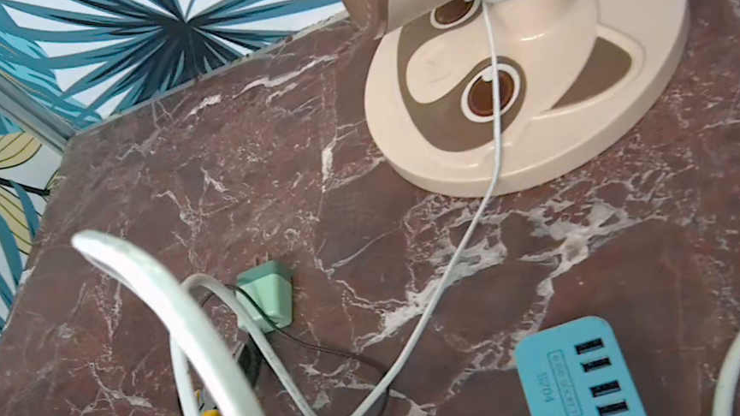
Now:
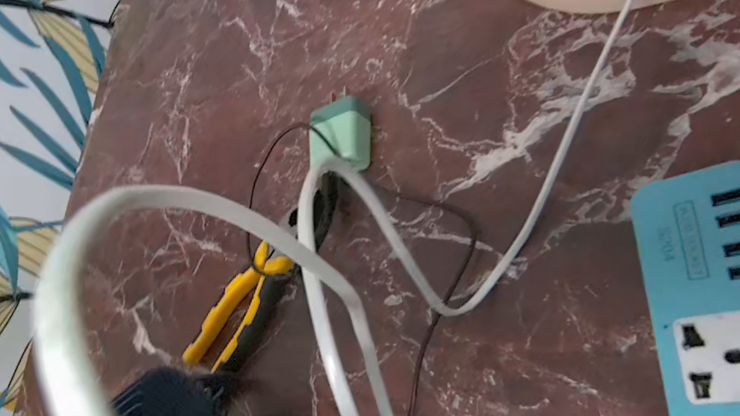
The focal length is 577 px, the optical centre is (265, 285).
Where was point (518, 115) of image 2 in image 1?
[416, 278]
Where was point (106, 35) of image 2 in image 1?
[41, 202]
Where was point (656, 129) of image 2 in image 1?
[527, 290]
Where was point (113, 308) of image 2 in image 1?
out of view
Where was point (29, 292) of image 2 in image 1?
out of view
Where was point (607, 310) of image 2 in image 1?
out of view
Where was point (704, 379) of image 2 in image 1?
out of view
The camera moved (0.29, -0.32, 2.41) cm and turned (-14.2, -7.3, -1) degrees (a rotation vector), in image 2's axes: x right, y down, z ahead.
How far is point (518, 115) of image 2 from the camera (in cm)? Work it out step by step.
Match in image 1: (416, 278)
Lens distortion: small, but non-square pixels can throw off triangulation
Depth ≈ 35.3 cm
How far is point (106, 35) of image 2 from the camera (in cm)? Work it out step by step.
Match in image 1: (41, 202)
Lens distortion: small, but non-square pixels can throw off triangulation
Depth ≈ 82.8 cm
